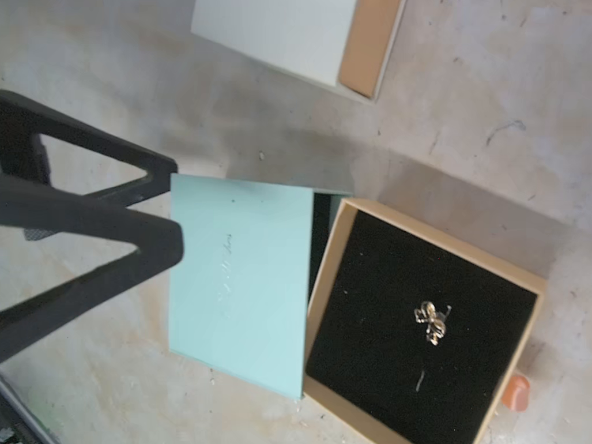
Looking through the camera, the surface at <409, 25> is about 17.9 cm away.
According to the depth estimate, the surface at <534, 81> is 14.4 cm from the camera.
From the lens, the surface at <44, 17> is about 37.9 cm away.
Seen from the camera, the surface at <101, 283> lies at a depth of 15.0 cm.
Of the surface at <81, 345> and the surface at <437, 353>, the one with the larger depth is the surface at <81, 345>.
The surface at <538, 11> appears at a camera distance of 14.2 cm.
